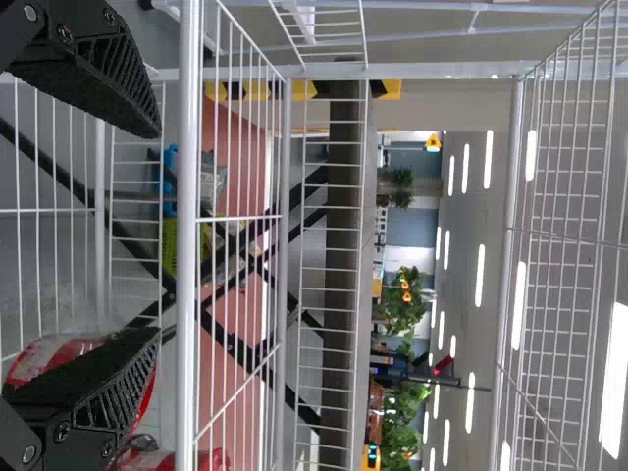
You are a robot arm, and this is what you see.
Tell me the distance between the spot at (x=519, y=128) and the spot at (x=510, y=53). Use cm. About 112.6 cm
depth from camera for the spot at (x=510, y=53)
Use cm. About 134.3 cm
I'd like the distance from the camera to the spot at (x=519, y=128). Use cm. About 44.6 cm
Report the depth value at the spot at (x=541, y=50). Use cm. About 132.2 cm
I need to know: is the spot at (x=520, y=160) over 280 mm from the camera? Yes
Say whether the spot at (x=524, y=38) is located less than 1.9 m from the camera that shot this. Yes
